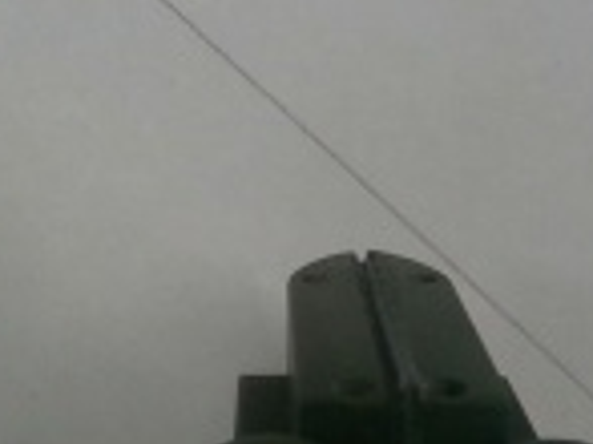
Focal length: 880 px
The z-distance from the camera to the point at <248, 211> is 5.7 inches.
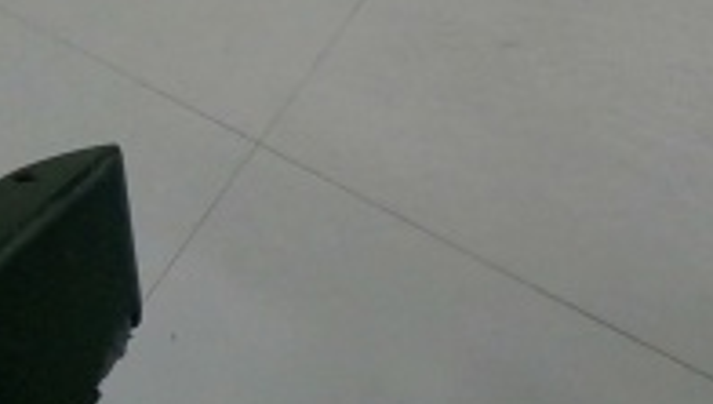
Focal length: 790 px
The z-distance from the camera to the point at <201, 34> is 8.5 inches.
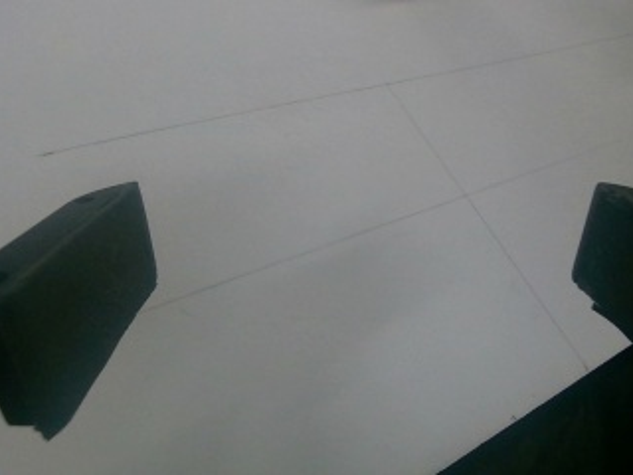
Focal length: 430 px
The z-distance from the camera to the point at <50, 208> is 7.7 inches.
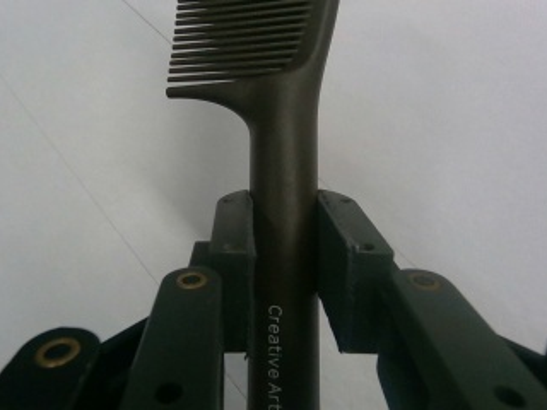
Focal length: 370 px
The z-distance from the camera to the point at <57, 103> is 8.2 inches.
